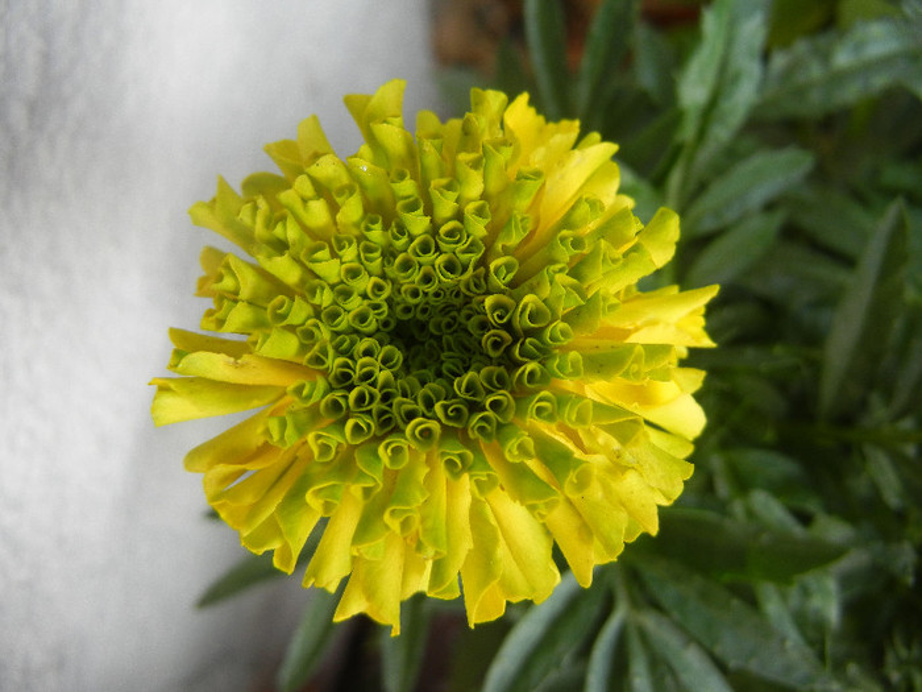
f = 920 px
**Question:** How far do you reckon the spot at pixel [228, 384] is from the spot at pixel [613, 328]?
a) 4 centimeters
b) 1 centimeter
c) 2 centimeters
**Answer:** a

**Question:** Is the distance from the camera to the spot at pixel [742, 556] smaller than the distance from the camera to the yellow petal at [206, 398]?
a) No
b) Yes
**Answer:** a

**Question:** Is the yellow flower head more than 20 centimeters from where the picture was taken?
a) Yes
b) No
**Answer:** b

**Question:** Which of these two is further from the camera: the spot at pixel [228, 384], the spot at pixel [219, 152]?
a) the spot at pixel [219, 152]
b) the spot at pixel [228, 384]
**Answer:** a

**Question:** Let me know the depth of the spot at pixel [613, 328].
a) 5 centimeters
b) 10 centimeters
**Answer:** b

